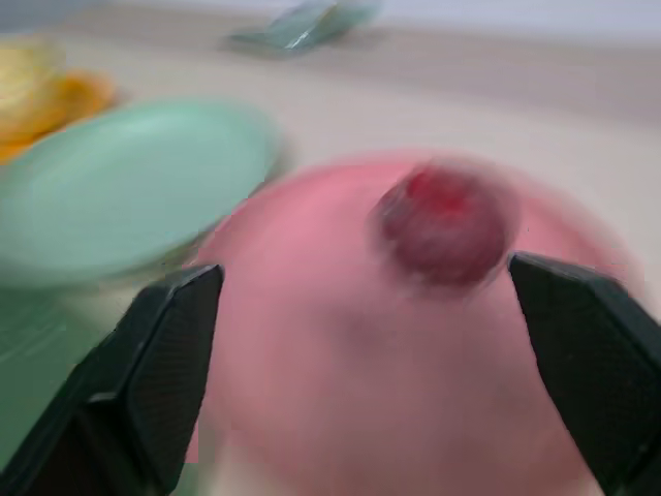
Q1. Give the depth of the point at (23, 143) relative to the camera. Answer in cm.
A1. 34.3 cm

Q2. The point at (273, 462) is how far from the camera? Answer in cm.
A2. 14.5 cm

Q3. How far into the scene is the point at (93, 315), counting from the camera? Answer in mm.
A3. 205 mm

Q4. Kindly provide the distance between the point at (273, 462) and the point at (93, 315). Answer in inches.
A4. 4.8 in

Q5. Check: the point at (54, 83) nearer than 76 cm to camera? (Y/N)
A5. Y

